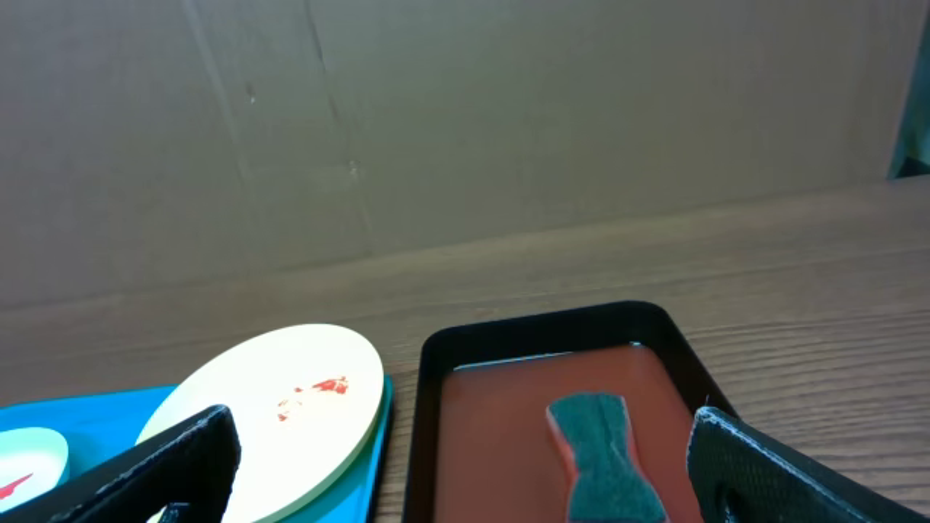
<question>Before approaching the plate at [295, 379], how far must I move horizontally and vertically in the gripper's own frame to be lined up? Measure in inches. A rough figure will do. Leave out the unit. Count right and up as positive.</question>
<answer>(-6, -7)</answer>
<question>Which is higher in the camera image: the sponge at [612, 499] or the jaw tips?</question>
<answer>the jaw tips</answer>
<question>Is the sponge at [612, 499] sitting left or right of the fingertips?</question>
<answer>right</answer>
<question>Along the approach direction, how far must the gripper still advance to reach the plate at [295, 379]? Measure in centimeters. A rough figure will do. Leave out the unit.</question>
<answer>24</answer>
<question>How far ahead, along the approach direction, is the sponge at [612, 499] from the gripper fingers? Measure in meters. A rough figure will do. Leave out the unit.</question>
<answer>0.10</answer>
